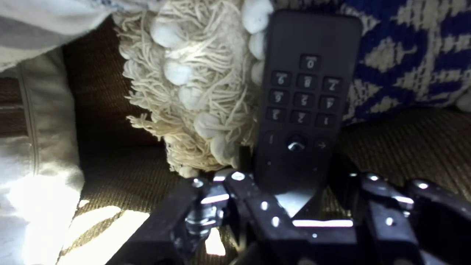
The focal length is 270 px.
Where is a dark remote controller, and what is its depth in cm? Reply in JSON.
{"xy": [313, 44], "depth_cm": 12.7}
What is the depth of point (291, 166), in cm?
14.9
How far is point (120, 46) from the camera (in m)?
0.184
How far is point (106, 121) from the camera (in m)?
0.311
